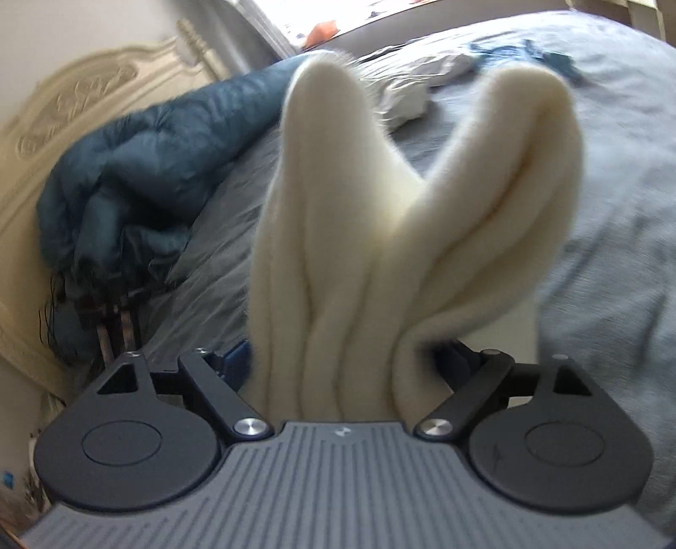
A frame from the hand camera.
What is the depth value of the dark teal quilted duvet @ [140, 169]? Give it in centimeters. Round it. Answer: Around 69 cm.
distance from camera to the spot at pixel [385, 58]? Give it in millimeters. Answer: Around 1037 mm.
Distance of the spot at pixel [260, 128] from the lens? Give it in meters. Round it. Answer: Around 1.01 m.
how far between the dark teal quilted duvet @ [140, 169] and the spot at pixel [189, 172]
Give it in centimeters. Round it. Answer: Around 15 cm.
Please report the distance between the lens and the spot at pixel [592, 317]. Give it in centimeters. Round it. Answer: Around 18 cm.
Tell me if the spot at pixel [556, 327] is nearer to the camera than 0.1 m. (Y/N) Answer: N.
